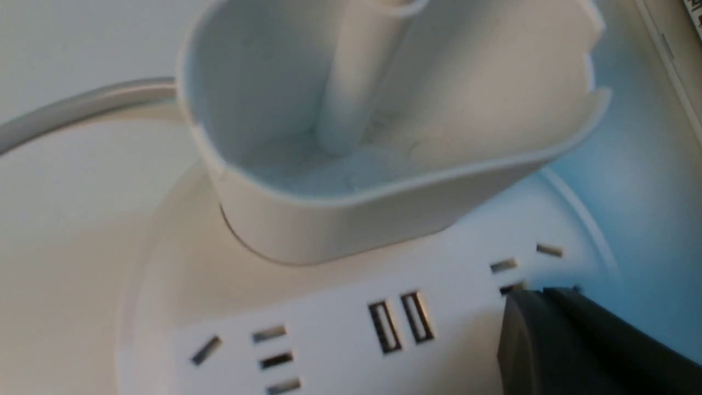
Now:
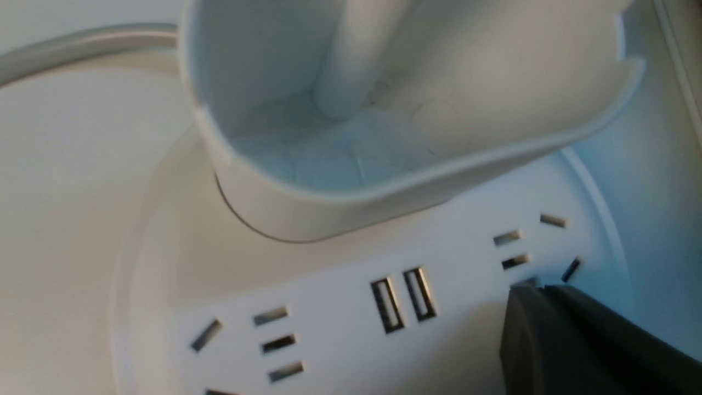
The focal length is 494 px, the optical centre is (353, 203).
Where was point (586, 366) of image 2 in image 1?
on the gripper
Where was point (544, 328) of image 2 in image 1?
on the gripper
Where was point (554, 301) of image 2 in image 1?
on the gripper
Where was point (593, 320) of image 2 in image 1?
on the gripper
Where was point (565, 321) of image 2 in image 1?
on the gripper
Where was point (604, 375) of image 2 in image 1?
on the gripper
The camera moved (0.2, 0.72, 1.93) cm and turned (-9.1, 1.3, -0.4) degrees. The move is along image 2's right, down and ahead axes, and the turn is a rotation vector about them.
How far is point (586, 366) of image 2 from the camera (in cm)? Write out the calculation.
Match in image 1: it moves with the camera, so can't triangulate
Estimated depth ~ 9.0 cm
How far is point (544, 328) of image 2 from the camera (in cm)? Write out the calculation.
Match in image 1: it moves with the camera, so can't triangulate
Estimated depth ~ 9.9 cm
